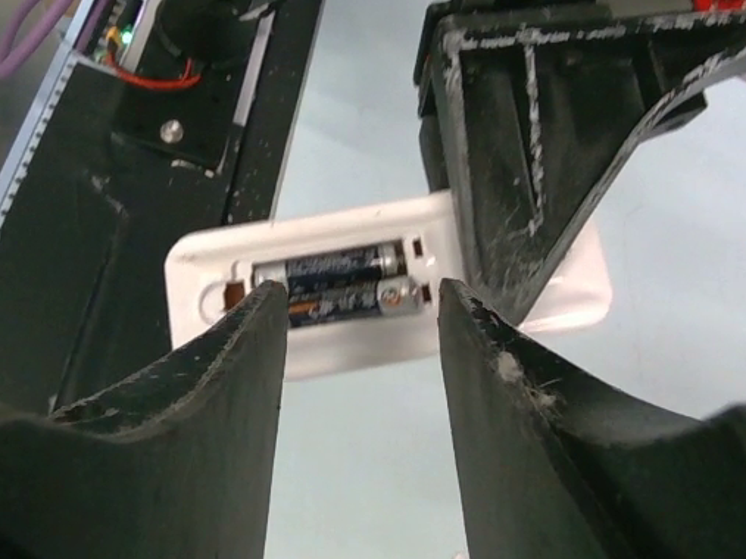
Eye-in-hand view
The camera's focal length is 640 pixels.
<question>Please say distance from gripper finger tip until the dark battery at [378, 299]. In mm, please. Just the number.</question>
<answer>33</answer>
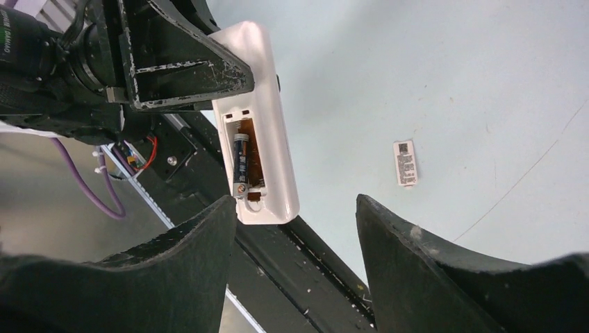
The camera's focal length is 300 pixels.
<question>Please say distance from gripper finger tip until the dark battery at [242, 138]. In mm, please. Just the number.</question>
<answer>69</answer>
